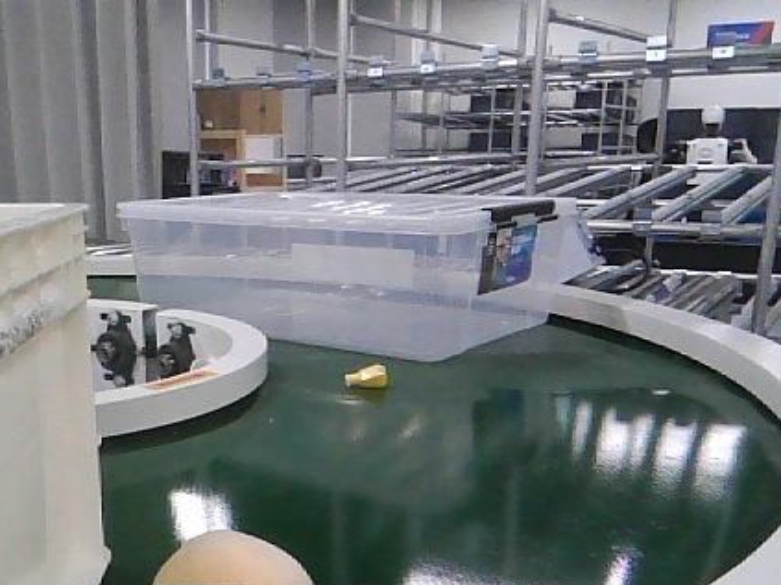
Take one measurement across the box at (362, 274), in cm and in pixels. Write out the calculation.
True size ≈ 62.4 cm
Edge pixels: (137, 269), (562, 280)
Size in the image = √((562 - 137)² + (280 - 269)²) = 425 px
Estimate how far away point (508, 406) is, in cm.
89.4
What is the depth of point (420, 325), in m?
1.105
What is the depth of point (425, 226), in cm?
104.4
